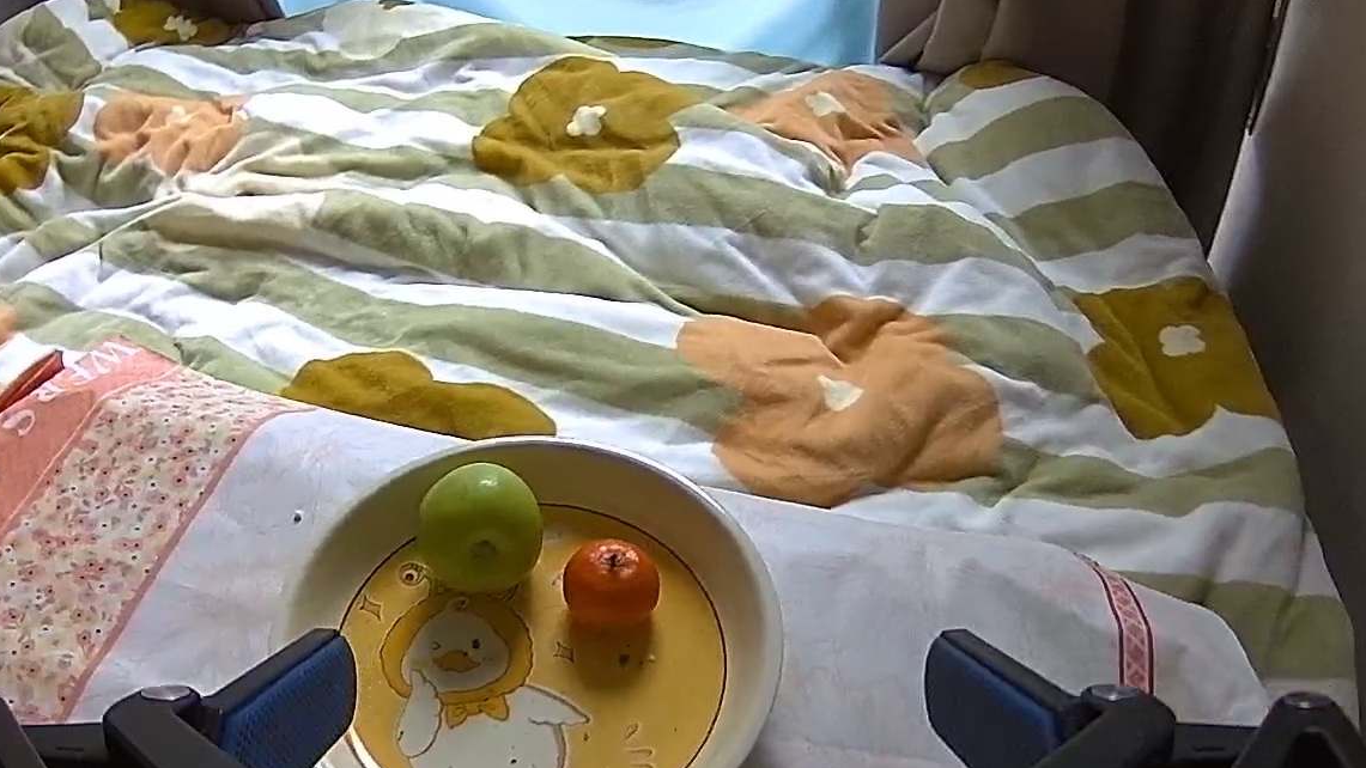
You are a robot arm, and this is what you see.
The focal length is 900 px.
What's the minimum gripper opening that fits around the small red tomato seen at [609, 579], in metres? 0.039 metres
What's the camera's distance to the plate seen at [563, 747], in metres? 0.331 metres
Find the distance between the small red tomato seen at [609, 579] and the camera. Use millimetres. 354 millimetres
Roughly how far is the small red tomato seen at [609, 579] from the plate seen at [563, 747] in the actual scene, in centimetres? 7.0 centimetres
